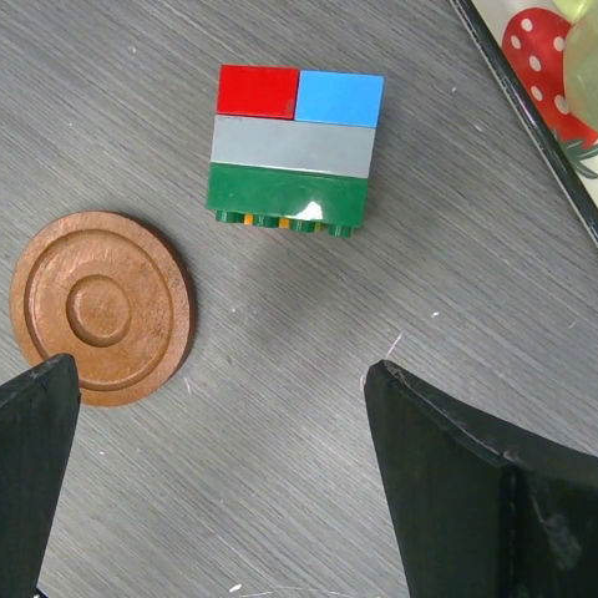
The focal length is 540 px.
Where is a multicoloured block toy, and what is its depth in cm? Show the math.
Pixel: (294, 131)
Endpoints: (214, 140), (370, 157)
Size in pixels = sqrt((370 - 214)^2 + (157 - 140)^2) = 157 px
Real size: about 6.2 cm
Depth = focal length * real size / size in pixels = 540 * 6.2 / 157 = 21.3 cm
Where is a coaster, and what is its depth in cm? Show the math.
Pixel: (100, 285)
Endpoints: (26, 249), (180, 363)
Size in pixels = sqrt((180 - 26)^2 + (363 - 249)^2) = 192 px
Real size: about 10.8 cm
Depth = focal length * real size / size in pixels = 540 * 10.8 / 192 = 30.4 cm
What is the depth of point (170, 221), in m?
0.293
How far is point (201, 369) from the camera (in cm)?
30.1
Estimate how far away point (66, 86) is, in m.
0.296
